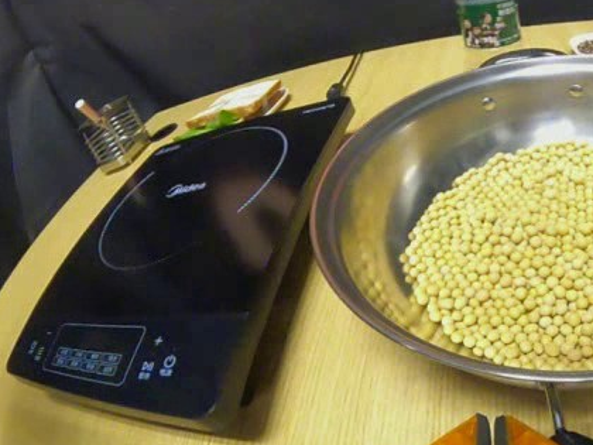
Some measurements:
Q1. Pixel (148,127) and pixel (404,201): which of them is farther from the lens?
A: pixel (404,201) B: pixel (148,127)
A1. B

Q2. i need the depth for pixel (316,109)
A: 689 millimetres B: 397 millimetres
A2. B

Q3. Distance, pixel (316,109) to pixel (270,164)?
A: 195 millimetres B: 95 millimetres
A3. B

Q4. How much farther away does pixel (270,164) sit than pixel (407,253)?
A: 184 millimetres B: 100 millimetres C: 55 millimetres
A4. B

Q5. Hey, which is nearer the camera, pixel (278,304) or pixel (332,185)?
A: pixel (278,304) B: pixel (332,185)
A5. B

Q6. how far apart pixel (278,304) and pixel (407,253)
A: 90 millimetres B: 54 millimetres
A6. A

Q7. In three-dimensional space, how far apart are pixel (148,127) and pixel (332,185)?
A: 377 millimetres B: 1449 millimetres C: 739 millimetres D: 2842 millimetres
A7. C

